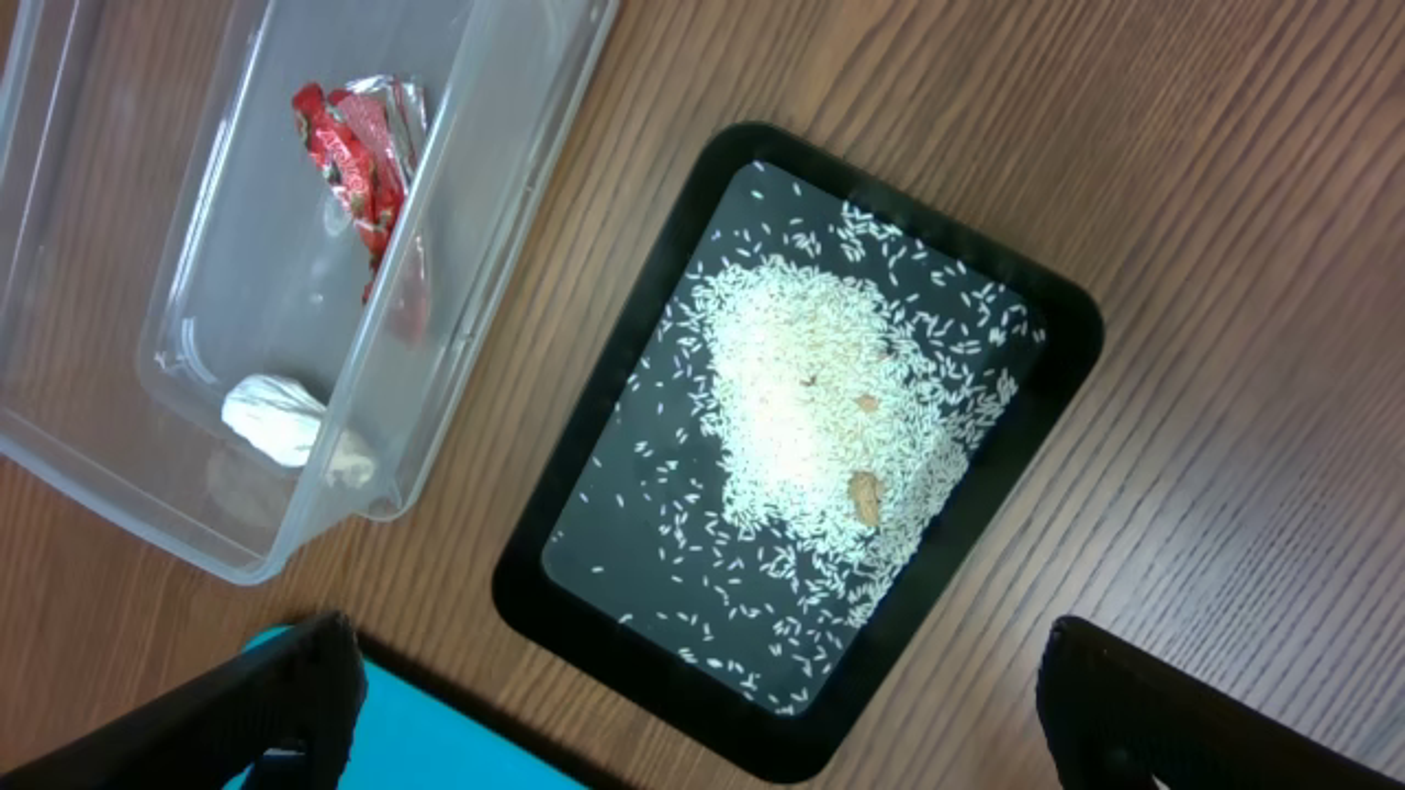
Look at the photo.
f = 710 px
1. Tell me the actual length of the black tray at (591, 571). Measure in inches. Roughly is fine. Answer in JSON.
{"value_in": 12}
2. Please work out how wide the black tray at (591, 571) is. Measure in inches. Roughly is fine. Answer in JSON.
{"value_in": 8}
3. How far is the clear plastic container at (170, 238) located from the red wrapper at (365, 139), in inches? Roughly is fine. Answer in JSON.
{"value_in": 6}
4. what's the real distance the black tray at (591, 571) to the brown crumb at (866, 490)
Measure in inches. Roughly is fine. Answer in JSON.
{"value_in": 6}
